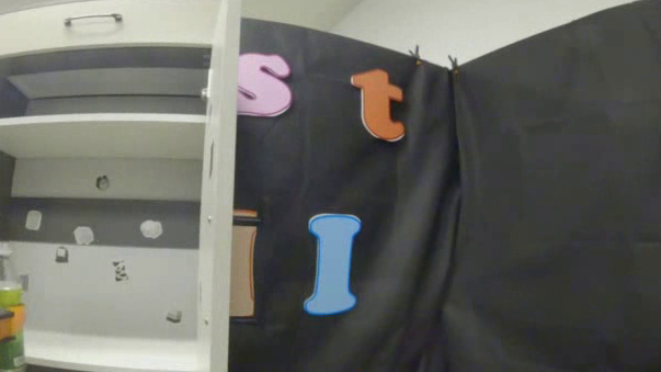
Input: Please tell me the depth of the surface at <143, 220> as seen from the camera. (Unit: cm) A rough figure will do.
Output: 71
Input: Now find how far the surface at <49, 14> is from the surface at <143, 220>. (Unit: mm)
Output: 566
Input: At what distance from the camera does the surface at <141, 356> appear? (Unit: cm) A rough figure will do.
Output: 48
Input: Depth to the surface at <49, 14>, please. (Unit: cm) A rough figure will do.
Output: 44
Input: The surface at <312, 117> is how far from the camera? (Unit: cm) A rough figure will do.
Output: 99
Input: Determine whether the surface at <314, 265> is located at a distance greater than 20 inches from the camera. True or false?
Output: true
